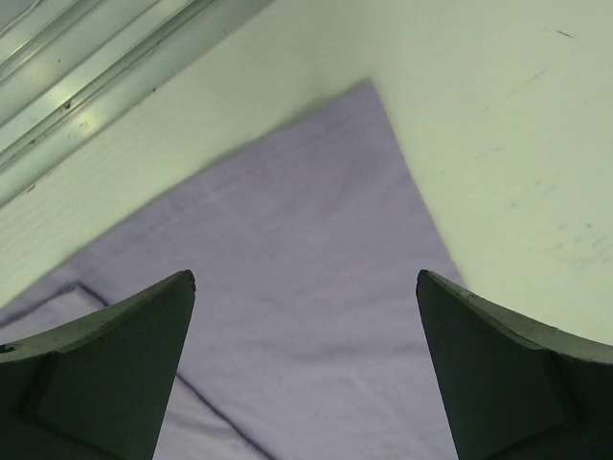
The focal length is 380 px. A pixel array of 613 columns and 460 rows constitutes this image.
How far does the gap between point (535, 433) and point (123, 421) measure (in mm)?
93

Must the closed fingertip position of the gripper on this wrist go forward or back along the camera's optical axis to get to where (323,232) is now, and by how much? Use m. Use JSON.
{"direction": "forward", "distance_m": 0.103}

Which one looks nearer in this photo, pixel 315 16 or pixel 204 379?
pixel 315 16

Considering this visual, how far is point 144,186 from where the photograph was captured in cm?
22.7

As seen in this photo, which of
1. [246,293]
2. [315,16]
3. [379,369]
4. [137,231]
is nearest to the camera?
[315,16]

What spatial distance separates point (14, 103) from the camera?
21.6 centimetres

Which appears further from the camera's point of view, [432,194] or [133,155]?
[432,194]

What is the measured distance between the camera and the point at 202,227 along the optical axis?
24.0 centimetres

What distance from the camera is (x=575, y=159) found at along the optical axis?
25.4cm

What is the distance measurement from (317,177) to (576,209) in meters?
0.194

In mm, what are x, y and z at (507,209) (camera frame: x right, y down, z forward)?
(142, -19, 264)

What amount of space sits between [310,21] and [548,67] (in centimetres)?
14.8

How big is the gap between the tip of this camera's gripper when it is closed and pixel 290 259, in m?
0.109

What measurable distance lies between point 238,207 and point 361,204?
3.13 inches

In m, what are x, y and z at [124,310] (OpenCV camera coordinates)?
(-0.049, 0.020, 0.100)

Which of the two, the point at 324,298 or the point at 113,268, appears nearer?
the point at 113,268

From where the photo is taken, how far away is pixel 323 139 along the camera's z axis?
227 mm

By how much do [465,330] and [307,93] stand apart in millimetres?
162

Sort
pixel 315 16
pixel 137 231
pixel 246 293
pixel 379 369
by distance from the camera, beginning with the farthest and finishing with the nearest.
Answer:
pixel 379 369 → pixel 246 293 → pixel 137 231 → pixel 315 16

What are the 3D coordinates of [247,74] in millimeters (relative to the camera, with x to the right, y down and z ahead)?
(-33, -90, 208)

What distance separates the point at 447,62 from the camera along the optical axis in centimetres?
21.8

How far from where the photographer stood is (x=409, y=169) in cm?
24.3

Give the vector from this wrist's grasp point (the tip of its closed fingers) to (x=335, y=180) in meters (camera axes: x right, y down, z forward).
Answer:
(0.020, -0.052, 0.089)

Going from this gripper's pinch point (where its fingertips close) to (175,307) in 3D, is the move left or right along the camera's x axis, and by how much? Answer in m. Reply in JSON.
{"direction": "left", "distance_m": 0.043}

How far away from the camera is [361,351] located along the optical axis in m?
0.302

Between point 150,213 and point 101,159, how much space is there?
0.134 ft

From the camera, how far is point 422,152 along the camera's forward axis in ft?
0.785
